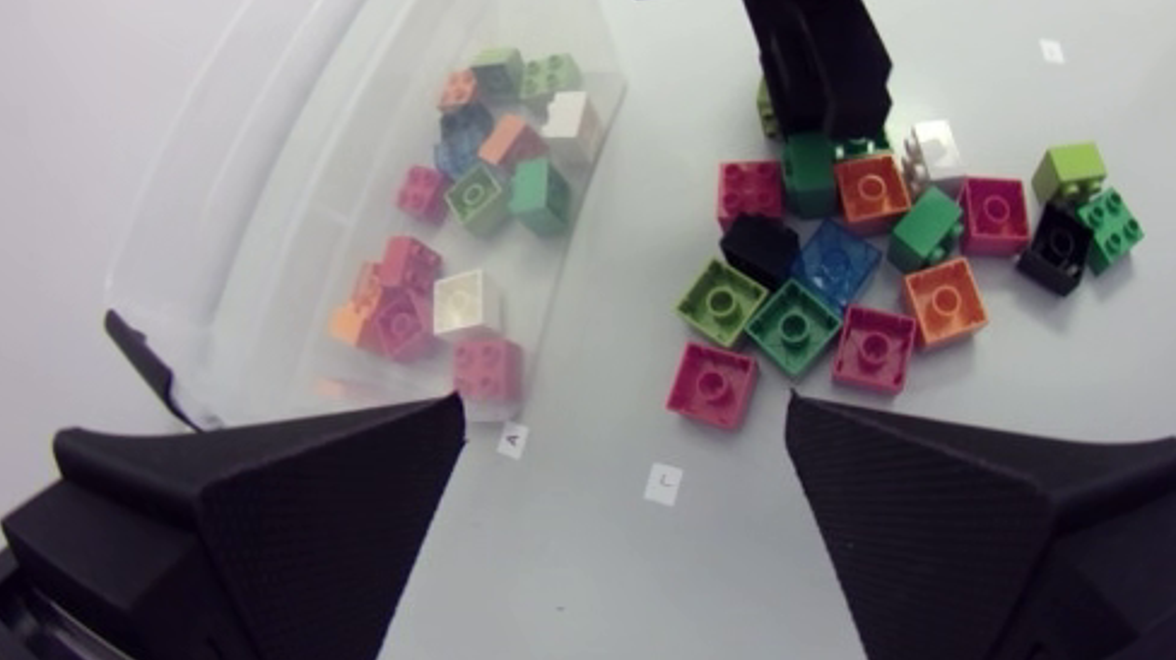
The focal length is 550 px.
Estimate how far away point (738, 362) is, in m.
0.23
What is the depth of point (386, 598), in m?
0.07
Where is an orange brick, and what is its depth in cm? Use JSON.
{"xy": [868, 177], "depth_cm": 23.7}
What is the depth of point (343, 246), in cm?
13.4
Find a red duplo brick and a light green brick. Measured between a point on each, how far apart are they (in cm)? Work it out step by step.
Red duplo brick: at (750, 196), depth ≈ 25.7 cm
Light green brick: at (541, 189), depth ≈ 26.1 cm
Offset in the image plane ≈ 10.1 cm
Depth offset = 26.1 − 25.7 = 0.4 cm
Straight-line distance = √(offset in the image plane² + depth offset²) = √(10.1² + 0.4²) = 10.1 cm
